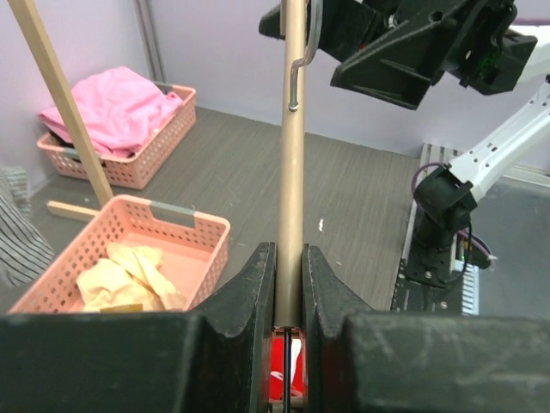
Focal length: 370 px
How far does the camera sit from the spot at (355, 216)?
Its depth is about 0.712 m.

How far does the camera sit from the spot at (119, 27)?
Its depth is about 0.882 m.

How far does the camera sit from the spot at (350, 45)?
Its depth is about 0.327 m.

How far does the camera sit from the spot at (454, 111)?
Its depth is about 0.801 m.

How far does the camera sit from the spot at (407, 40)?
Its depth is about 0.247 m.

